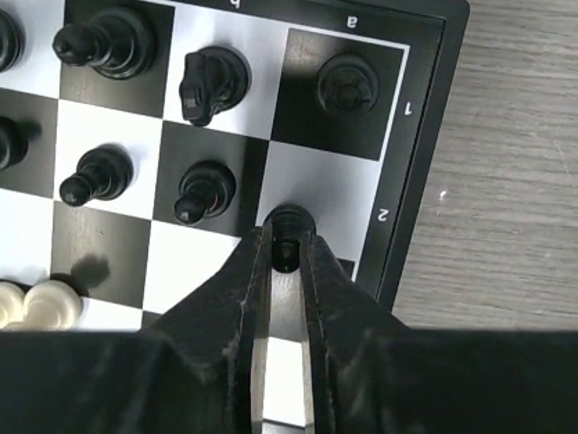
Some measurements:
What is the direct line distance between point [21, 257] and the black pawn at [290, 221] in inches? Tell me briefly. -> The distance is about 3 inches.
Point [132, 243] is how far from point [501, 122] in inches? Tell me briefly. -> roughly 5 inches
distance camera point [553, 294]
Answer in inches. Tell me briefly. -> 7 inches or so.
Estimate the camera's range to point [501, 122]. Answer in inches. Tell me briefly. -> Somewhere near 6 inches.
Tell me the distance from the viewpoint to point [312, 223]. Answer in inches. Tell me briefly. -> I'd say 6 inches.
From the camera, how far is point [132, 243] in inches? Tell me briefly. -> Around 7 inches.
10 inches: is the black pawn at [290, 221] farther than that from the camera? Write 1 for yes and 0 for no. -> 0
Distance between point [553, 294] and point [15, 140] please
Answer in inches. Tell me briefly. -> Estimated: 7 inches.
